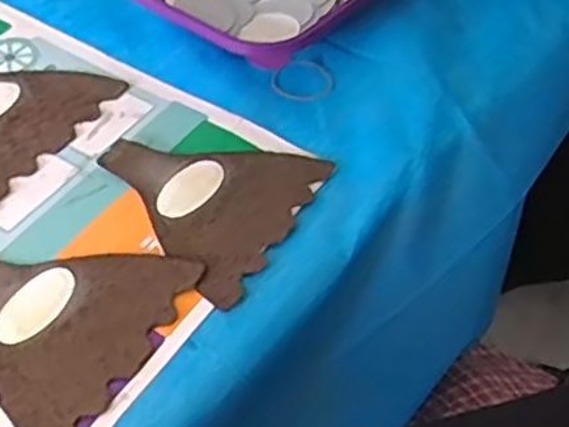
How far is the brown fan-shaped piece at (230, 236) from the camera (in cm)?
46.6
